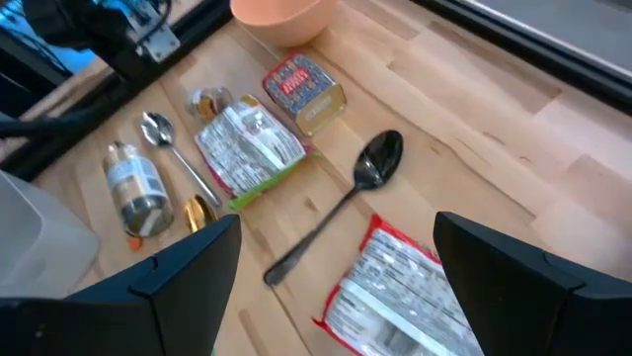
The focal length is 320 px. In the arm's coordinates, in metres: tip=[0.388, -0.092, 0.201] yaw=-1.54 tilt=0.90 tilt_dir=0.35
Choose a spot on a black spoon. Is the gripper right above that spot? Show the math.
Black spoon: at (340, 202)
Spot straight below the gripper: (407, 296)
Gap right in the image ~ -0.060 m
Gap up in the image ~ 0.100 m
Image right, in the arm's axes = (cos(yaw), sin(yaw)) = (cos(-1.54), sin(-1.54)) = (0.031, -1.000)
Image up, in the arm's axes = (-sin(yaw), cos(yaw)) = (1.000, 0.031)
Move = gap right * image right + gap up * image up = -0.060 * (0.031, -1.000) + 0.100 * (1.000, 0.031) = (0.098, 0.063) m
Target = tip + move = (0.388, -0.092) + (0.098, 0.063) = (0.486, -0.029) m
Distance to move = sqrt(0.098**2 + 0.063**2) = 0.117 m
Lined up (within 0.02 m)? 0.117 >= 0.02, so no
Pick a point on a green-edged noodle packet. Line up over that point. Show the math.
Green-edged noodle packet: at (247, 148)
Spot straight below the gripper: (407, 296)
Gap right in the image ~ -0.156 m
Gap up in the image ~ 0.163 m
Image right, in the arm's axes = (cos(yaw), sin(yaw)) = (cos(-1.54), sin(-1.54)) = (0.031, -1.000)
Image up, in the arm's axes = (-sin(yaw), cos(yaw)) = (1.000, 0.031)
Move = gap right * image right + gap up * image up = -0.156 * (0.031, -1.000) + 0.163 * (1.000, 0.031) = (0.158, 0.161) m
Target = tip + move = (0.388, -0.092) + (0.158, 0.161) = (0.546, 0.069) m
Distance to move = sqrt(0.158**2 + 0.161**2) = 0.226 m
Lined up before the move (within 0.02 m)? 0.226 >= 0.02, so no
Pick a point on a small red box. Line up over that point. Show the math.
Small red box: at (300, 91)
Spot straight below the gripper: (407, 296)
Gap right in the image ~ -0.088 m
Gap up in the image ~ 0.219 m
Image right, in the arm's axes = (cos(yaw), sin(yaw)) = (cos(-1.54), sin(-1.54)) = (0.031, -1.000)
Image up, in the arm's axes = (-sin(yaw), cos(yaw)) = (1.000, 0.031)
Move = gap right * image right + gap up * image up = -0.088 * (0.031, -1.000) + 0.219 * (1.000, 0.031) = (0.216, 0.095) m
Target = tip + move = (0.388, -0.092) + (0.216, 0.095) = (0.604, 0.003) m
Distance to move = sqrt(0.216**2 + 0.095**2) = 0.236 m
Lined up before the move (within 0.02 m)? 0.236 >= 0.02, so no
